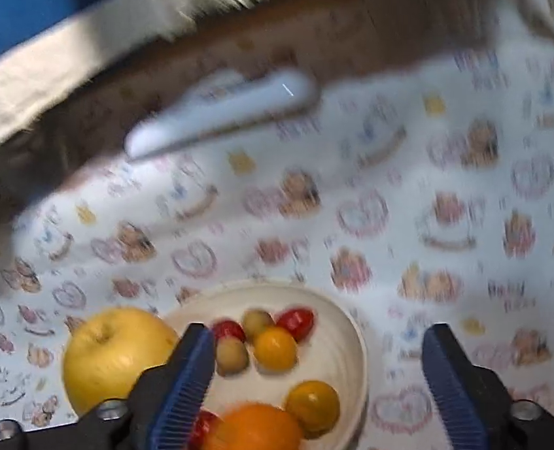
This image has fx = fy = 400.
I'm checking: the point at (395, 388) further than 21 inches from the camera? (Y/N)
N

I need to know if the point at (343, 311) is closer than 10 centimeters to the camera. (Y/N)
N

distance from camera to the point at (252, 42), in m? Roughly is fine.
0.35

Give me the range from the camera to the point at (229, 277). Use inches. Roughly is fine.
12

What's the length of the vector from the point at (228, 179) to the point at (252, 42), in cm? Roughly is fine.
16

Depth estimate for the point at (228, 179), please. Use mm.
267

